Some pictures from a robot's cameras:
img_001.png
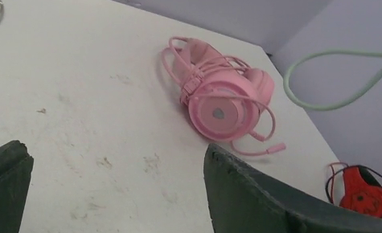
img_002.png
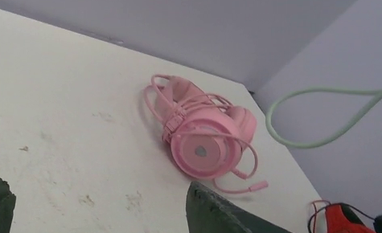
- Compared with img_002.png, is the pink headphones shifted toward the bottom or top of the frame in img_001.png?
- top
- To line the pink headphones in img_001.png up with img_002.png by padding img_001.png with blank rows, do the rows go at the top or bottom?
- top
